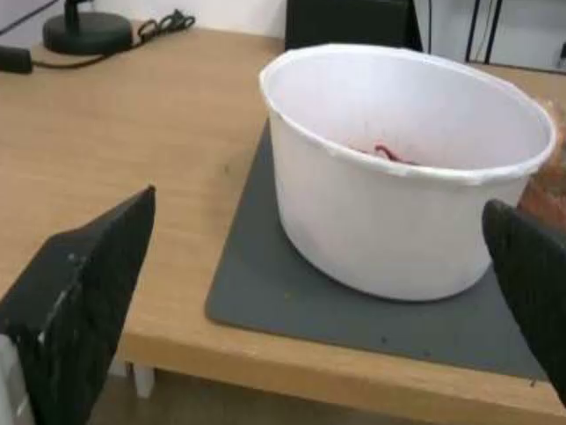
1. distance camera the point at column 383, row 395
28.8 cm
2. which one closer to camera, the point at column 77, row 317 or the point at column 316, row 252?
the point at column 77, row 317
3. Camera-to-point at column 266, row 158 range?
47.8 cm
4. how far is the point at column 383, row 395 from the point at column 316, row 252 in real life
9.2 cm
5. How far does the point at column 484, row 13 lie from the point of view of this shot?
291.9 cm
6. Using depth, how far is the point at column 77, row 317 from the point at column 266, row 158?
39.6 cm
